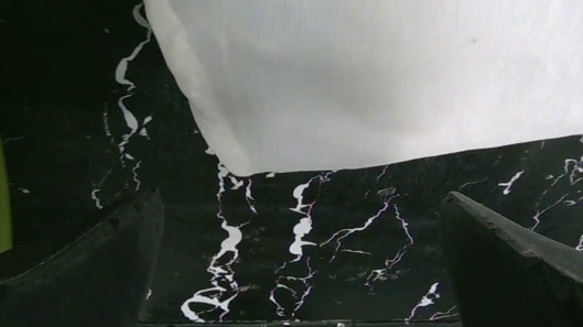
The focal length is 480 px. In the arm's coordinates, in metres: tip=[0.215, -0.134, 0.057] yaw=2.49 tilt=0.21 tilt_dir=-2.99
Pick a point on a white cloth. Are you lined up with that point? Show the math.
White cloth: at (401, 15)
Where the gripper would land: (284, 118)
Error right in the image ~ 0.040 m
Error up in the image ~ 0.040 m
Image right, in the arm's axes = (cos(yaw), sin(yaw)) = (cos(2.49), sin(2.49)) = (-0.795, 0.606)
Image up, in the arm's axes = (-sin(yaw), cos(yaw)) = (-0.606, -0.795)
Move = error right * image right + error up * image up = 0.040 * (-0.795, 0.606) + 0.040 * (-0.606, -0.795) = (-0.056, -0.008) m
Target = tip + move = (0.215, -0.134) + (-0.056, -0.008) = (0.159, -0.142) m
Length of the move = sqrt((-0.056)**2 + (-0.008)**2) = 0.057 m
Lined up (within 0.02 m)? 0.057 >= 0.02, so no
